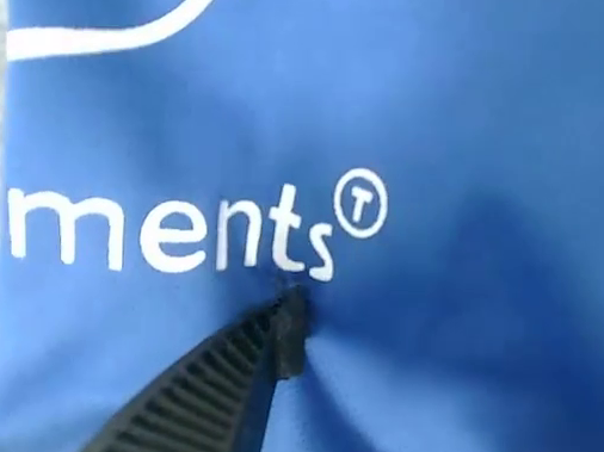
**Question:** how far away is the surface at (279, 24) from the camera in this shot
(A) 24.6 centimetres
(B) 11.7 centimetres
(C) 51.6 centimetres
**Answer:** (B) 11.7 centimetres

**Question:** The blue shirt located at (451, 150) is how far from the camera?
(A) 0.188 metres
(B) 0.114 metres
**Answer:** (B) 0.114 metres

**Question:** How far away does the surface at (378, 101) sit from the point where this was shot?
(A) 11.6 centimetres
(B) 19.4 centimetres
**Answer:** (A) 11.6 centimetres

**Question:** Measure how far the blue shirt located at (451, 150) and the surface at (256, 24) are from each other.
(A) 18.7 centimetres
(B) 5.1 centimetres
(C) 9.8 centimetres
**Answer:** (B) 5.1 centimetres

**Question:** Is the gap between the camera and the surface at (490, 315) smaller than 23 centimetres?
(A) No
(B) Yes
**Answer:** (B) Yes

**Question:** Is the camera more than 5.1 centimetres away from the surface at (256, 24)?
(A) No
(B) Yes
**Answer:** (B) Yes

